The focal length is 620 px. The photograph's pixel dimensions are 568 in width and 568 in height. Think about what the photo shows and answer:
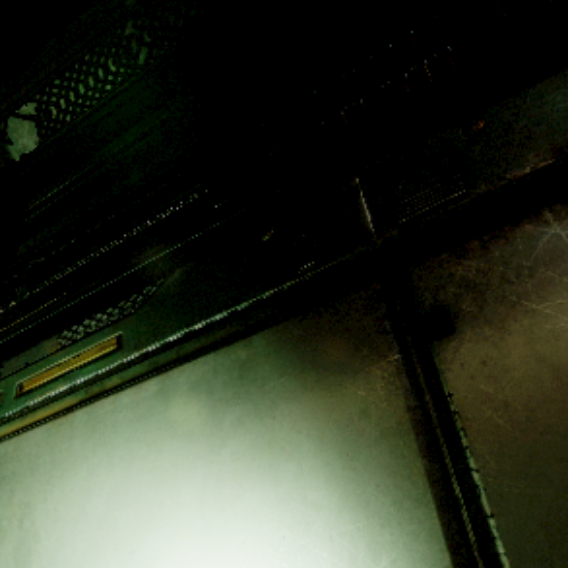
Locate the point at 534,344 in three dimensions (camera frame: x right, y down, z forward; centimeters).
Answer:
(64, 17, 178)

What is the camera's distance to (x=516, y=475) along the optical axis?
64.0 inches

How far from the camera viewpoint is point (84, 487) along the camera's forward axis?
2.26 meters

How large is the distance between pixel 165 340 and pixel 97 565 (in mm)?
872

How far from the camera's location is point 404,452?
5.84 feet

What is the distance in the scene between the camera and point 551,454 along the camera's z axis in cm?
162

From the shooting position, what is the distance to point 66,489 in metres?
2.30

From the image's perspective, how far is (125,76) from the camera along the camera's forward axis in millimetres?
3315

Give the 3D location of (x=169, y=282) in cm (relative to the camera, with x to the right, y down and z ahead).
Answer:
(-49, 0, 253)

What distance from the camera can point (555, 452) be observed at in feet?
5.31

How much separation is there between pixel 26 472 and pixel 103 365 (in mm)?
589

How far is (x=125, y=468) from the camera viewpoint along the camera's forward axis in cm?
222

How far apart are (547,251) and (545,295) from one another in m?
0.14

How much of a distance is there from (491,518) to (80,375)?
1.67 m

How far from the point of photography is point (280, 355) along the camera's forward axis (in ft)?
7.03

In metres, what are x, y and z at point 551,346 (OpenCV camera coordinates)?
(0.67, 0.17, 1.76)
